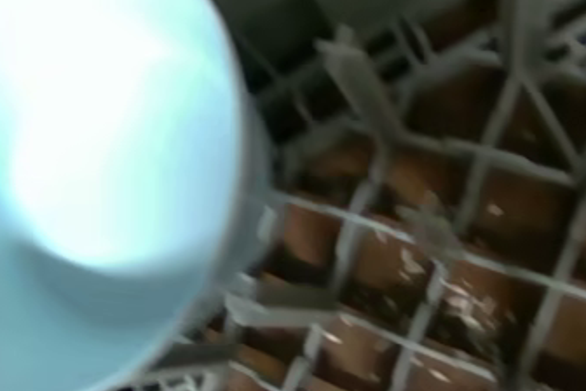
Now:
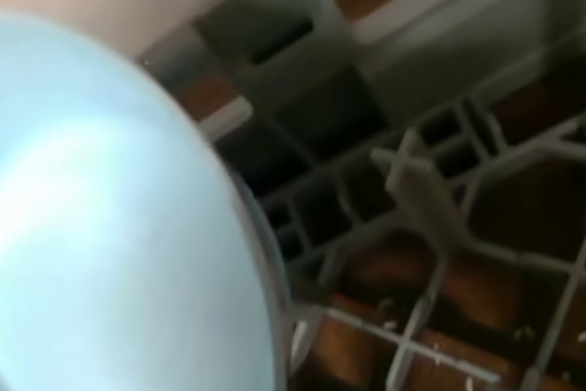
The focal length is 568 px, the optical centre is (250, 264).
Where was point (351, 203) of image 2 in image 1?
[307, 107]
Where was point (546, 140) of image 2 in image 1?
[465, 49]
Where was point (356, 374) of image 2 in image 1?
[314, 254]
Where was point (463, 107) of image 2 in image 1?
[399, 24]
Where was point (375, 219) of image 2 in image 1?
[328, 120]
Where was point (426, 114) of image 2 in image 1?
[368, 30]
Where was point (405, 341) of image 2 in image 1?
[350, 214]
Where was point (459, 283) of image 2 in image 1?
[398, 173]
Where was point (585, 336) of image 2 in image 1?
[496, 209]
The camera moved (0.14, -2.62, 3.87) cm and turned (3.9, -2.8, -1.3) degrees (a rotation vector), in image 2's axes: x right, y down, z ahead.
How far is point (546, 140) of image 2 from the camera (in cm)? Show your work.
Match in image 1: (465, 49)
Lens distortion: small
Without the rotation = (465, 49) rotated by (-3.9, 2.8, 1.3) degrees = (496, 94)
Disparity in x = 496 − 546 = -50 px
Pixels from centre = 496 − 250 = 246 px
Depth = (focal length × move right − pixels from centre × move ahead) ÷ disparity = (568 × 0.14 − 246 × 3.87) ÷ (-50) = (79.52 − 952.02) ÷ (-50) = -872.5 ÷ (-50) = 17.4 cm
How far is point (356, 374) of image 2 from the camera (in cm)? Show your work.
Match in image 1: (314, 254)
Lens distortion: small
Without the rotation = (314, 254) rotated by (-3.9, 2.8, 1.3) degrees = (342, 295)
Disparity in y = 295 − 374 = -79 px
Pixels from centre = 295 − 264 = 31 px
Depth = (focal length × move down − pixels from centre × move ahead) ÷ disparity = (568 × (-2.62) − 31 × 3.87) ÷ (-79) = (-1488.16 − 119.97) ÷ (-79) = -1608.13 ÷ (-79) = 20.4 cm
